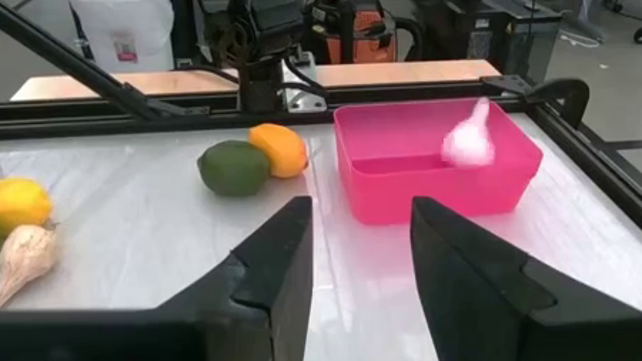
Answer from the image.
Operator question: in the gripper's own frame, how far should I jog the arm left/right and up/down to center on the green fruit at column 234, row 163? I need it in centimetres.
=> Left: 9.7 centimetres / down: 13.2 centimetres
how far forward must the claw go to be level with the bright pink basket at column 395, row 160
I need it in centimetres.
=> ~39.1 centimetres
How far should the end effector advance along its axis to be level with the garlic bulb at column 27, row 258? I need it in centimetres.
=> ~20.8 centimetres
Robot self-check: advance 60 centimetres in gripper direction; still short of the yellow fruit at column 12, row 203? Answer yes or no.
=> No
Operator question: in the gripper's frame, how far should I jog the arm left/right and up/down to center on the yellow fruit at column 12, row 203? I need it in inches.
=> Left: 11.2 inches / down: 5.6 inches
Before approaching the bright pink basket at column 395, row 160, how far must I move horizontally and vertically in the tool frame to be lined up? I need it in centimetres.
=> Right: 7.4 centimetres / down: 15.7 centimetres
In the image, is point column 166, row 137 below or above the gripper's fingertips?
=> Above
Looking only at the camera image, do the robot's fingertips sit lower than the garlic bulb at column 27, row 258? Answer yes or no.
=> No
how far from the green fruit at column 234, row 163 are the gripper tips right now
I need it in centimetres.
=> ~36.4 centimetres
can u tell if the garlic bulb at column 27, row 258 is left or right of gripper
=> Left
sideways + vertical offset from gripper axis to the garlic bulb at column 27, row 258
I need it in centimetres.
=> Left: 24.3 centimetres / down: 16.3 centimetres
